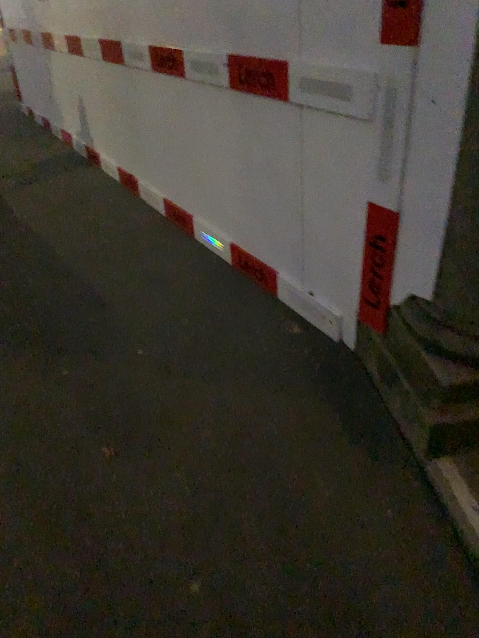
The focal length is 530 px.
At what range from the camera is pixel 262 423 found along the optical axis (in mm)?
1993

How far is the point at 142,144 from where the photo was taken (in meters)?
3.88

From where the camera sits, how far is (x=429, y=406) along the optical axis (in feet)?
5.67

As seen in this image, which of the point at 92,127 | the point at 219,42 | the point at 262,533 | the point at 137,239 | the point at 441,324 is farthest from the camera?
the point at 92,127

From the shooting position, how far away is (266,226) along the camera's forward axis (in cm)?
267

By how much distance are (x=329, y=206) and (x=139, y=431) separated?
45.6 inches

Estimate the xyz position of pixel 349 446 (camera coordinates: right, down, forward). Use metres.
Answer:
(0.39, 0.47, 1.86)

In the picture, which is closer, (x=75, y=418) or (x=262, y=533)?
(x=262, y=533)

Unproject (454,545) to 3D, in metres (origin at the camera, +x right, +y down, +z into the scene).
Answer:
(0.61, 0.66, 1.49)

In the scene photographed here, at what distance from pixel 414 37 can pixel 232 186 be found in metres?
1.44

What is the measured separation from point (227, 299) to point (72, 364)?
0.85 m

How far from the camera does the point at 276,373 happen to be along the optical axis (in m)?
2.23

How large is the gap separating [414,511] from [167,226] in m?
2.62

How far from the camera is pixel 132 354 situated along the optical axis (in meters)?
2.42

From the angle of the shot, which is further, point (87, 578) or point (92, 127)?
point (92, 127)

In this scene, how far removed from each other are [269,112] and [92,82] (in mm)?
2794

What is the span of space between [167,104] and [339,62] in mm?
1745

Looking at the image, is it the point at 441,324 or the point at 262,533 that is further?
the point at 441,324

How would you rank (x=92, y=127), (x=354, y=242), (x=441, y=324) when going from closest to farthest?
1. (x=441, y=324)
2. (x=354, y=242)
3. (x=92, y=127)

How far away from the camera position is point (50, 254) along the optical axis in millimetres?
3416

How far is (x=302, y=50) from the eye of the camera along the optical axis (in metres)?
1.97

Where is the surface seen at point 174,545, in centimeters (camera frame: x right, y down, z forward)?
(-19, 70, 158)

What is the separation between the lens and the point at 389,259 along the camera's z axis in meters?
1.90
